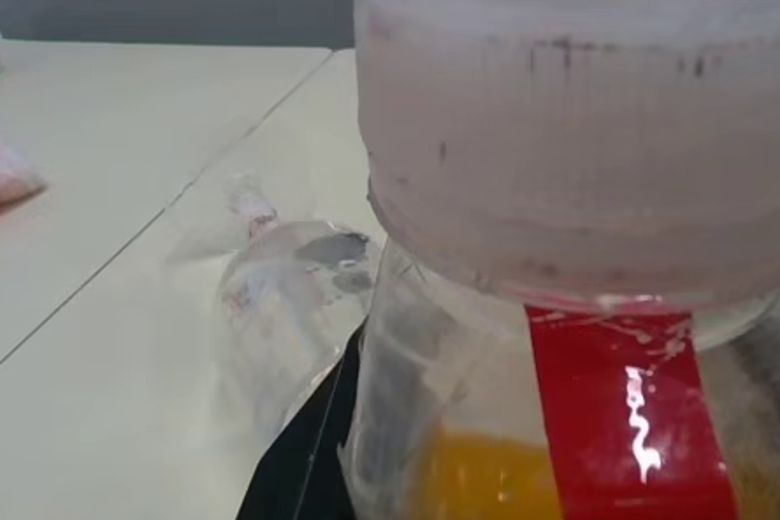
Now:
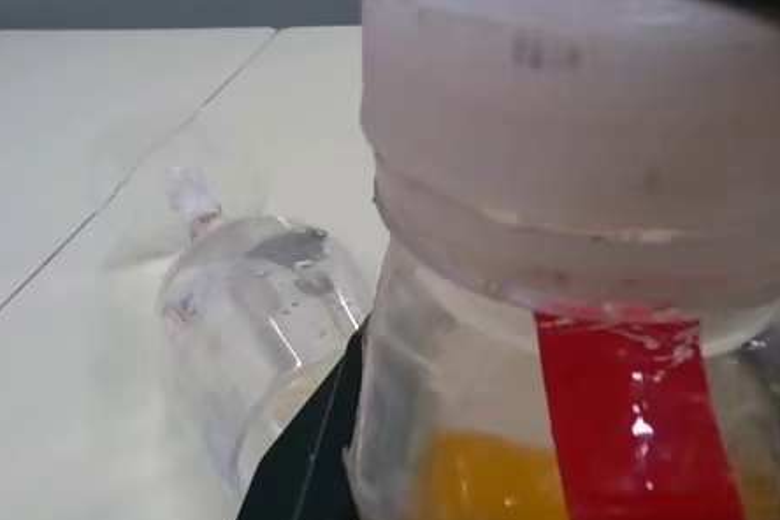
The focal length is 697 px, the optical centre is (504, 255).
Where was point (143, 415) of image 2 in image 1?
[200, 394]
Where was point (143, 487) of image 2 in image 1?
[199, 456]
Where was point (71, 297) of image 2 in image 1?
[139, 287]
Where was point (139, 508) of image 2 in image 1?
[195, 474]
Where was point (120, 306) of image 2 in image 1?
[183, 296]
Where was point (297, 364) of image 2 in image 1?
[336, 350]
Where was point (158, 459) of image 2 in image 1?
[213, 433]
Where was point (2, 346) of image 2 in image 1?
[79, 327]
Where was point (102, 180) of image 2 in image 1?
[170, 182]
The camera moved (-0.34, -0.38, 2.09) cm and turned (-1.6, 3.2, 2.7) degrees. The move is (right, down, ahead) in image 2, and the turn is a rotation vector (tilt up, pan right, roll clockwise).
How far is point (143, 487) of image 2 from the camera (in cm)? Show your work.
Match in image 1: (199, 456)
Lens distortion: small
Corrected for the turn = (199, 456) rotated by (1.6, -3.2, -2.7) degrees = (164, 455)
Parallax in y = 455 - 487 = -32 px
Pixels from centre = 455 - 255 = 200 px
Depth = (focal length * move down - pixels from centre * move ahead) / parallax = (697 * (-0.38) - 200 * 2.09) / (-32) = (-264.86 - 418) / (-32) = -682.86 / (-32) = 21.3 cm
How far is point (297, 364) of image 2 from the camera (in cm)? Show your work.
Match in image 1: (336, 350)
Lens distortion: small
Corrected for the turn = (336, 350) rotated by (1.6, -3.2, -2.7) degrees = (299, 340)
Parallax in y = 340 - 364 = -24 px
Pixels from centre = 340 - 255 = 85 px
Depth = (focal length * move down - pixels from centre * move ahead) / parallax = (697 * (-0.38) - 85 * 2.09) / (-24) = (-264.86 - 177.65) / (-24) = -442.51 / (-24) = 18.4 cm
